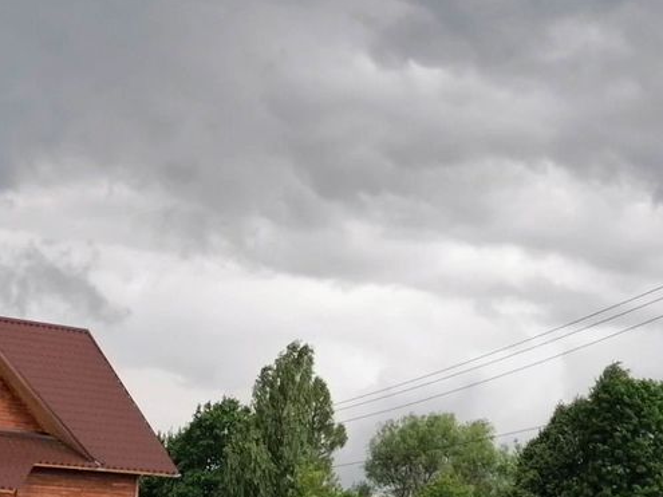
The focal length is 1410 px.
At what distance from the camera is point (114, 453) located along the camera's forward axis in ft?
121

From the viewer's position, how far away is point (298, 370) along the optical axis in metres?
73.0

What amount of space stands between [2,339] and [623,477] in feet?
73.4

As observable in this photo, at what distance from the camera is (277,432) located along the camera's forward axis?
71294mm

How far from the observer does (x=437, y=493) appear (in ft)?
190

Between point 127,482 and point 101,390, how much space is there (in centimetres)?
332

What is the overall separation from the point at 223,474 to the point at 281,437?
5.56 m

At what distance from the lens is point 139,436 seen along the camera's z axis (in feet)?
126

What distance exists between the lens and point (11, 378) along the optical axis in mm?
35837

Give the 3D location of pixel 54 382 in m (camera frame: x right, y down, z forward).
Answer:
(-7.41, 3.56, 38.57)

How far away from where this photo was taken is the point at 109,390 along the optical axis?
131 feet

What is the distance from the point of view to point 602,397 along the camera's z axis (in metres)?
50.7

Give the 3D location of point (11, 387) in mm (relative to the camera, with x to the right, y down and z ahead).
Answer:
(-8005, 3459, 36142)

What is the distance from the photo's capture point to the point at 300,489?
65.2 meters

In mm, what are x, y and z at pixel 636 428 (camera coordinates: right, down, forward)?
(10872, 6366, 50101)

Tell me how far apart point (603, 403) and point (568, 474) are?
9.44 ft
